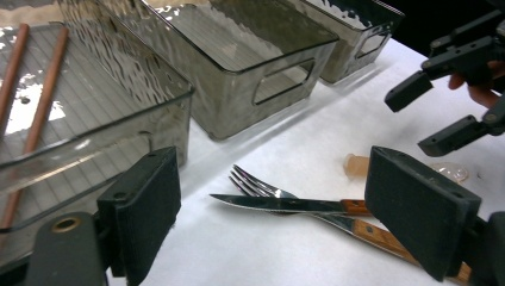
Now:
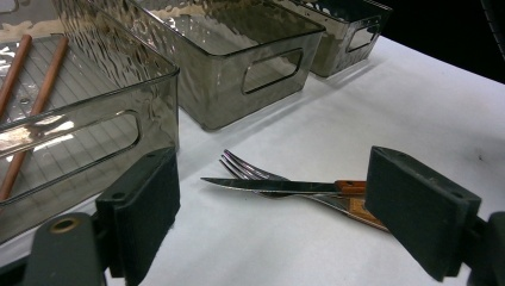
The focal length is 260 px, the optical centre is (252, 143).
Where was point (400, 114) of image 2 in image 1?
[405, 126]
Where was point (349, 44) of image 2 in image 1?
[359, 50]
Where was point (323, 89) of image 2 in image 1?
[330, 96]
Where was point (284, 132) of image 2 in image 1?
[291, 143]
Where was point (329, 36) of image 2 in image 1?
[341, 41]
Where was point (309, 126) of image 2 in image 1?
[315, 137]
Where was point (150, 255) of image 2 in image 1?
on the gripper
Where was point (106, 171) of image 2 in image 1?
hidden
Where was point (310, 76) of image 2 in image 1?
[318, 82]
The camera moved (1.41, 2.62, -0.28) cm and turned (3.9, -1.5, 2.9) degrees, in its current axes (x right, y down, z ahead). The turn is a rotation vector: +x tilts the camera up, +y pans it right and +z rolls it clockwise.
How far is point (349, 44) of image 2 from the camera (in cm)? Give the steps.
In image 1: (359, 50)
Lens distortion: small
Without the rotation = (359, 50) rotated by (-3.9, 1.5, -2.9) degrees = (360, 63)
Parallax in y = 63 - 44 = 19 px
Pixels from centre = 63 - 143 = -80 px
Depth = (focal length * move down - pixels from centre * move ahead) / parallax = (260 * 2.62 - (-80) * (-0.28)) / 19 = (681.2 - 22.4) / 19 = 658.8 / 19 = 34.7 cm
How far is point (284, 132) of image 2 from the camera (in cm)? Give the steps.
In image 1: (291, 143)
Lens distortion: small
Without the rotation = (291, 143) rotated by (-3.9, 1.5, -2.9) degrees = (298, 159)
Parallax in y = 159 - 132 = 27 px
Pixels from centre = 159 - 143 = 16 px
Depth = (focal length * move down - pixels from centre * move ahead) / parallax = (260 * 2.62 - 16 * (-0.28)) / 27 = (681.2 - (-4.48)) / 27 = 685.68 / 27 = 25.4 cm
